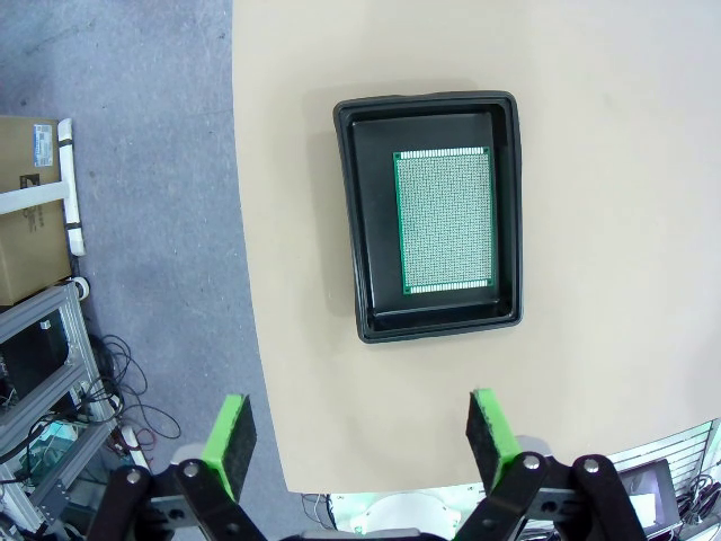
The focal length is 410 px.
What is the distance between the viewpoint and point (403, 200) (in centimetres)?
32.4

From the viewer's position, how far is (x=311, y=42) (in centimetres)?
28.7

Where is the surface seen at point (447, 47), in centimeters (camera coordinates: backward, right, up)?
(-28.9, 7.1, 18.5)

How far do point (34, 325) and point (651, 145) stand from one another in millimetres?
1528

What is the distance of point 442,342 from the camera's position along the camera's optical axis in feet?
1.20

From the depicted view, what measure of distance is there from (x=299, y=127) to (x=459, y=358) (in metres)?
0.25

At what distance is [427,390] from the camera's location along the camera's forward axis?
14.92 inches

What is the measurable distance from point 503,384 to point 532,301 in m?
0.09

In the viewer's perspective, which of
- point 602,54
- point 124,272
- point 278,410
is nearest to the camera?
point 602,54

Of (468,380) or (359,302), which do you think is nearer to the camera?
(359,302)

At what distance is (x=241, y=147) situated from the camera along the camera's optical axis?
31.3cm

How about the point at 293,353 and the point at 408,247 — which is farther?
the point at 293,353

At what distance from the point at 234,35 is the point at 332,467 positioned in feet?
1.42

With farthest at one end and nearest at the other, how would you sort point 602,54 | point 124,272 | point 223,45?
1. point 124,272
2. point 223,45
3. point 602,54

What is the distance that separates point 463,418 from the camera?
39.0cm

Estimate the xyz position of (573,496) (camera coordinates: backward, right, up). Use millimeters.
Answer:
(-84, 55, -57)

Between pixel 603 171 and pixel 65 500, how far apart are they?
153.8 cm

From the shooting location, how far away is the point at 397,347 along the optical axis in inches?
14.37

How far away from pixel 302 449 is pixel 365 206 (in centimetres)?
25.9

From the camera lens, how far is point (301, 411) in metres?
0.39

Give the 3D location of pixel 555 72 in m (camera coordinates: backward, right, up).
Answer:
(-0.293, 0.169, 0.176)

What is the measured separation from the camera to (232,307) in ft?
4.21
